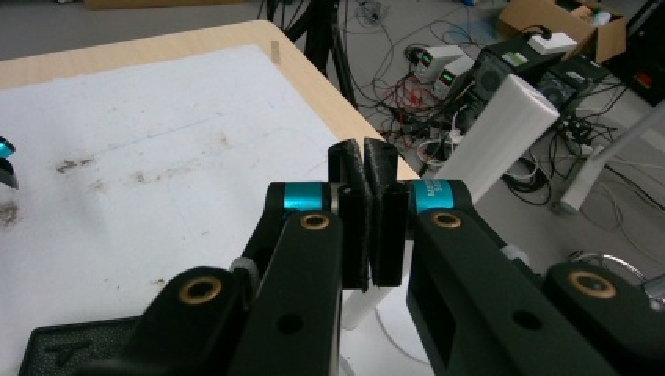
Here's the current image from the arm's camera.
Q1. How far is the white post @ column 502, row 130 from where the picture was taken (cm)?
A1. 10.7 cm

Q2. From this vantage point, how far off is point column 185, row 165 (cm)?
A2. 37.2 cm

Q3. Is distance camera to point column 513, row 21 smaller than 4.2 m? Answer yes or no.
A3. Yes

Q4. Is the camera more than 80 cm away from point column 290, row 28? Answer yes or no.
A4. Yes

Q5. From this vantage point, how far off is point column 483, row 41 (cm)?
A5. 208.9 cm

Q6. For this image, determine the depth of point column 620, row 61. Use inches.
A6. 80.0 in

